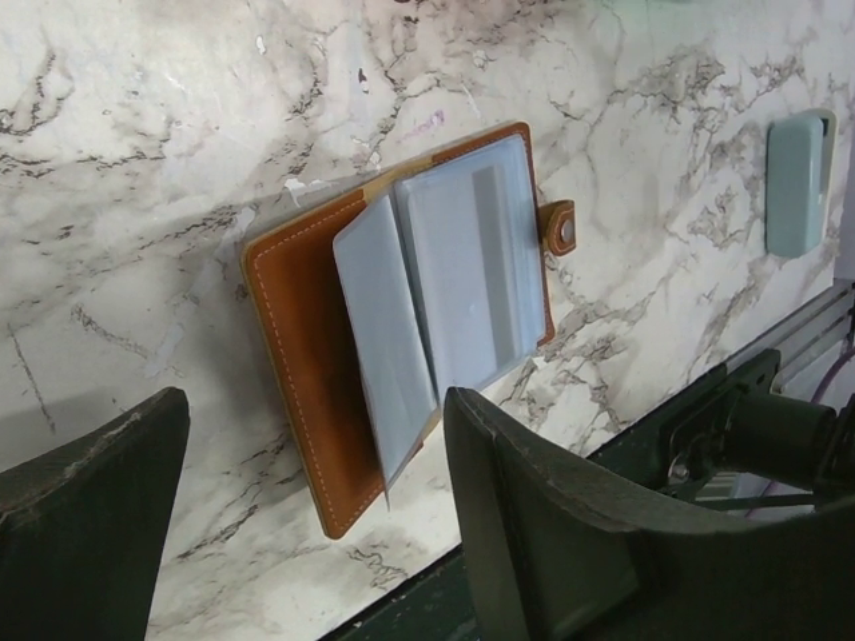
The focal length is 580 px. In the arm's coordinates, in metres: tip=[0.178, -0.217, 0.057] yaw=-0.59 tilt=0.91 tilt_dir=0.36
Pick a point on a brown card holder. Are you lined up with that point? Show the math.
Brown card holder: at (287, 257)
Where the gripper would land if lowered straight down: (234, 366)
Error right in the image ≈ 0.006 m
Error up in the image ≈ 0.036 m
Image right, in the arm's axes = (cos(yaw), sin(yaw)) = (cos(-0.59), sin(-0.59)) = (0.831, -0.556)
Image up, in the arm's axes = (-sin(yaw), cos(yaw)) = (0.556, 0.831)
Move = error right × image right + error up × image up = 0.006 × (0.831, -0.556) + 0.036 × (0.556, 0.831) = (0.025, 0.027) m
New position = tip + move = (0.178, -0.217) + (0.025, 0.027) = (0.203, -0.190) m
Length of the move = √(0.025² + 0.027²) = 0.037 m
Lined up (within 0.02 m)? 0.037 ≥ 0.02, so no
